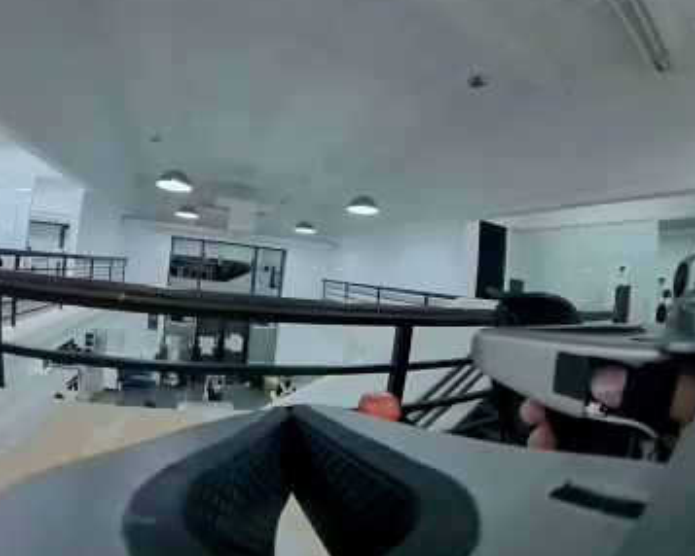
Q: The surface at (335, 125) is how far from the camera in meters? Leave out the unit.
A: 4.14
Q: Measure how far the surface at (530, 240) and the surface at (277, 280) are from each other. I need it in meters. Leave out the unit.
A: 5.76
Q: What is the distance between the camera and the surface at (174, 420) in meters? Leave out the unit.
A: 0.53
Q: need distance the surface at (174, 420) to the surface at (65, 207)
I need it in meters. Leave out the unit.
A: 5.74
